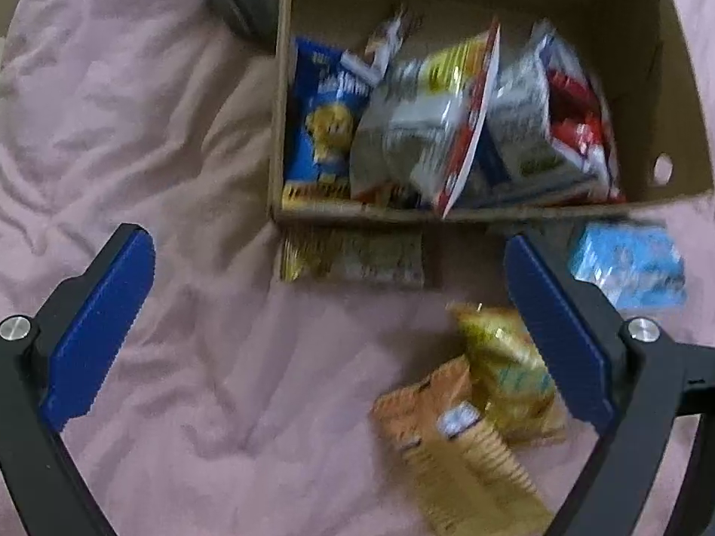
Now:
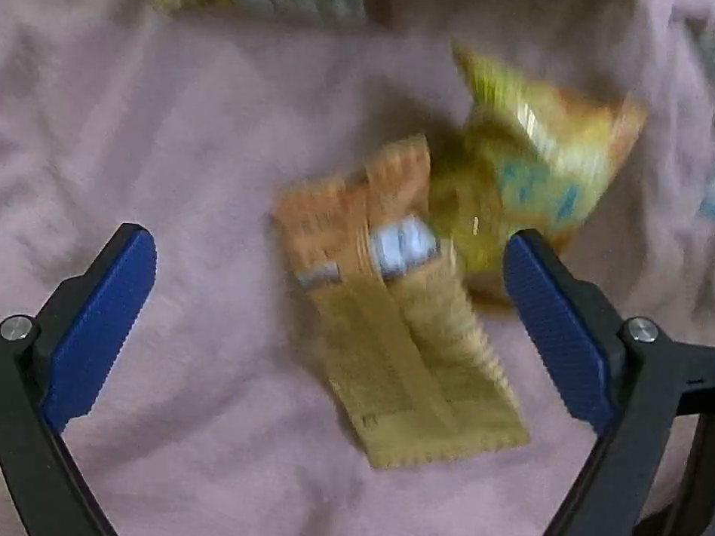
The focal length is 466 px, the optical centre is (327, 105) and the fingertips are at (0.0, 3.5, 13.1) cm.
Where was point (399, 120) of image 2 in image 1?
[448, 348]
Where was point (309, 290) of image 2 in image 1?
[402, 453]
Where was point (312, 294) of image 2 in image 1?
[404, 455]
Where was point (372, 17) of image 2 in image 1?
[429, 281]
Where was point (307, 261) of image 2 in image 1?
[398, 437]
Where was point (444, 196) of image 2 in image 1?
[479, 390]
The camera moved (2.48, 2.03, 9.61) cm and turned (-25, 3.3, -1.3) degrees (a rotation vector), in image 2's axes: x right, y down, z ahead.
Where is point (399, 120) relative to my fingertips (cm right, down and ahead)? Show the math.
Same point in image 1: (448, 348)
Lens distortion: too large to triangulate
Depth ≈ 17.4 cm
Right of the camera = (x - centre x) * depth / focal length = (399 - 327) * 17.4 / 466 = 2.7 cm
Down from the camera = (y - centre y) * depth / focal length = (120 - 105) * 17.4 / 466 = 0.6 cm
Offset = (right, down, depth) - fingertips = (2.7, 0.6, 17.4) - (0.0, 3.5, 13.1) = (2.7, -2.9, 4.3) cm
Between the fingers? no
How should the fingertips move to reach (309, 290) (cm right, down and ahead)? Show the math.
Same point in image 1: (402, 453)
Lens distortion: too large to triangulate
Depth ≈ 13.8 cm
Right of the camera ≈ -0.6 cm
Down from the camera ≈ 5.8 cm
Offset = (right, down, depth) - fingertips = (-0.6, 5.8, 13.8) - (0.0, 3.5, 13.1) = (-0.6, 2.3, 0.7) cm
Between the fingers? no
